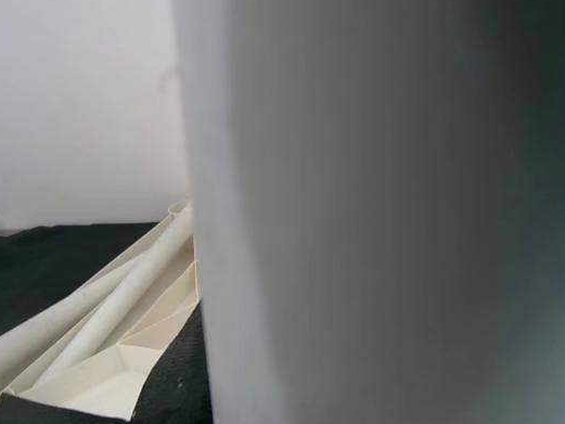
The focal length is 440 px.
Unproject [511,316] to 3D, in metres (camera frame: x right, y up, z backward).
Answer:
(0.030, -0.014, -0.058)

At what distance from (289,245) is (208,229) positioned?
23 millimetres

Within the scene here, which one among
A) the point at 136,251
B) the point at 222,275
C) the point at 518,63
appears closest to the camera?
the point at 518,63

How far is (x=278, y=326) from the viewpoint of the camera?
0.06 meters

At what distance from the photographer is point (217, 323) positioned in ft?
0.23

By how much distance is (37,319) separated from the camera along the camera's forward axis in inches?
19.78

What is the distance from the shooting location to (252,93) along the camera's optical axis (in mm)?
95

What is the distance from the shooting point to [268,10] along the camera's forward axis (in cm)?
9.3

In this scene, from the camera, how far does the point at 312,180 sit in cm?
6.4

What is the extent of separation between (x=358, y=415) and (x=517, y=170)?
1.52 inches

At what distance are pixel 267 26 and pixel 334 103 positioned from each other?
0.04 m

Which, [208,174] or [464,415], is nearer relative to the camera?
[464,415]

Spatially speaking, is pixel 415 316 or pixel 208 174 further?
pixel 208 174

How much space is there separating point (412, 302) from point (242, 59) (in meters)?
0.09

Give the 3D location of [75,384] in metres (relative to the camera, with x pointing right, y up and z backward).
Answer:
(-0.202, -0.169, -0.431)

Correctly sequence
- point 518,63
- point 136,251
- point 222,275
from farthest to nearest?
point 136,251 > point 222,275 > point 518,63

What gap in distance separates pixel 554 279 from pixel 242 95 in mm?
77

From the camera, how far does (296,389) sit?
6.1 cm

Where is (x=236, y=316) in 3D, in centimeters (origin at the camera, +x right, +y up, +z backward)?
(-0.7, -1.6, -6.8)

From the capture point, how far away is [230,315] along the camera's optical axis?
0.228 ft

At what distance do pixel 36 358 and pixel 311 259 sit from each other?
0.51 metres

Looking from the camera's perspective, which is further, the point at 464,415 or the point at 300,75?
the point at 300,75

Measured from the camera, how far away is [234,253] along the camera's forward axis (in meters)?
0.07
